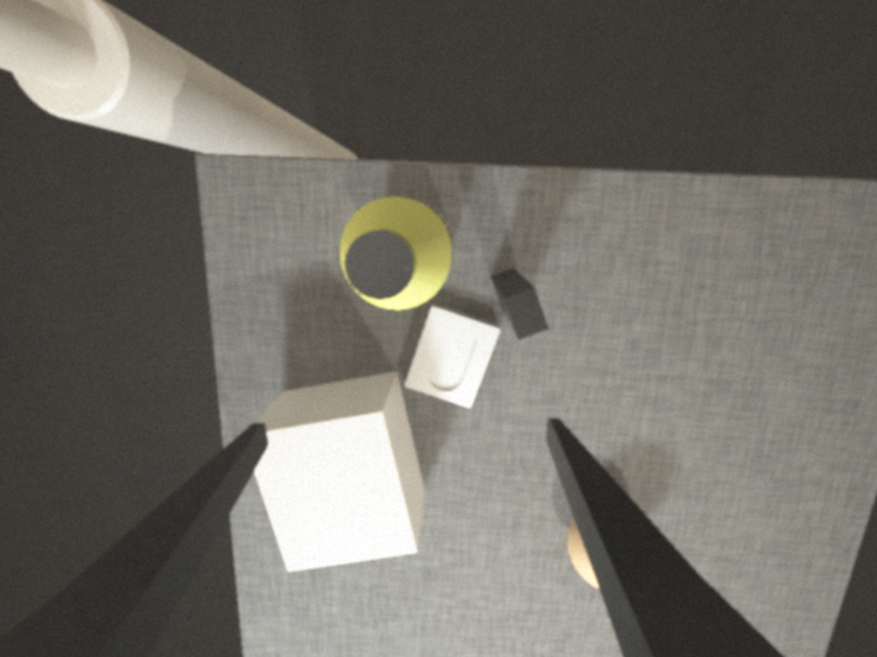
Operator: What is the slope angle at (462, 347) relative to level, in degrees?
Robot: 1°
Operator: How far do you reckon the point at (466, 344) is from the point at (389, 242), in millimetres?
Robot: 190 mm
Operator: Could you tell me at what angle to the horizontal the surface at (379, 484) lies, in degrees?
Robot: 0°
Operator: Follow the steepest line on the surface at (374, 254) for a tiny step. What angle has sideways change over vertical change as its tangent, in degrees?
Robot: 90°
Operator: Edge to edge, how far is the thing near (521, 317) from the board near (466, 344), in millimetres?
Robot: 14 mm
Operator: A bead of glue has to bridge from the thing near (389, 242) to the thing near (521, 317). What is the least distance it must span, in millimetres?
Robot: 38 mm
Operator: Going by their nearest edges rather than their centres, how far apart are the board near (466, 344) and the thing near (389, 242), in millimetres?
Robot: 23 mm
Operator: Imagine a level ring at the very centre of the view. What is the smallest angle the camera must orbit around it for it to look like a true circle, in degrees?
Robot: 16°
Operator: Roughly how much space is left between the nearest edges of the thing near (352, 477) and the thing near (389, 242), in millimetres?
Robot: 85 mm
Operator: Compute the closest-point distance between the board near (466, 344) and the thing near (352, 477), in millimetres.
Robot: 6 mm
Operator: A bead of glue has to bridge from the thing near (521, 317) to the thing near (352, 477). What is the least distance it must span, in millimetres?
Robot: 108 mm
